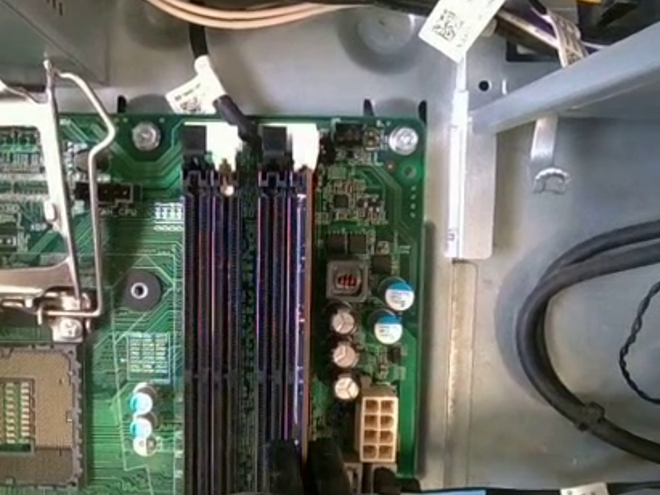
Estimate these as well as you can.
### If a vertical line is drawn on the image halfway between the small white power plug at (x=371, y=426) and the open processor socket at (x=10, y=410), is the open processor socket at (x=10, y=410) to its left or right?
left

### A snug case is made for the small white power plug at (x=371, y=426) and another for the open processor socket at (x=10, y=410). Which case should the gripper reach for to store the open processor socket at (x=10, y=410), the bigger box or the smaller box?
the bigger box

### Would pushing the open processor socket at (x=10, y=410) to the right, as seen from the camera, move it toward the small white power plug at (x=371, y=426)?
yes

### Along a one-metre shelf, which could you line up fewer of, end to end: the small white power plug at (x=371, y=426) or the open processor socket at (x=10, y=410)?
the open processor socket

